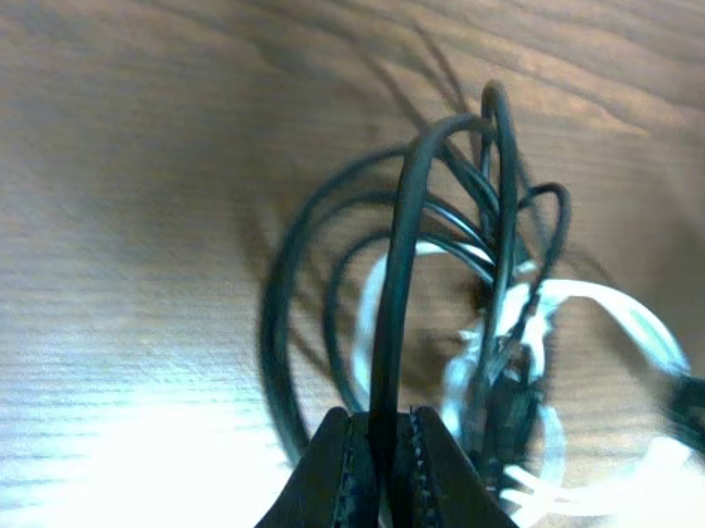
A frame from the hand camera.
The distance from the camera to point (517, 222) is 215 mm.
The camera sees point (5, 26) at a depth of 167 mm.
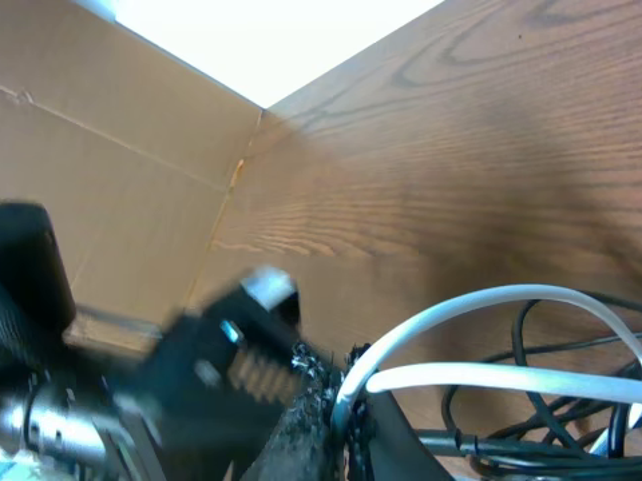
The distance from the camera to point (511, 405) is 278 mm.
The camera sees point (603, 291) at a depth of 258 mm.
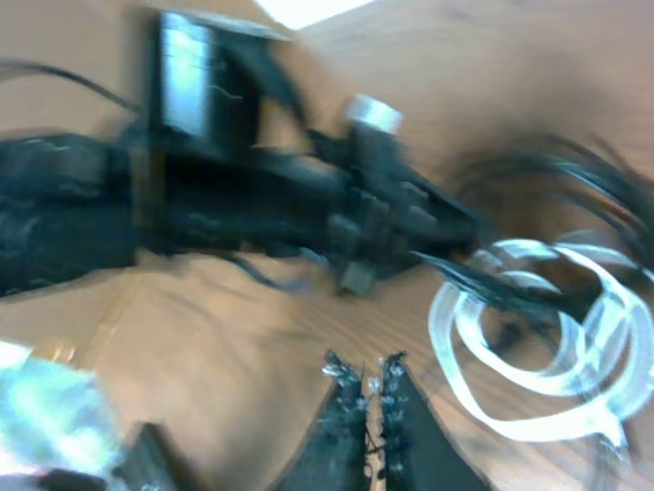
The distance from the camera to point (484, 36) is 480 mm.
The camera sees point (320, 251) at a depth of 250 mm.
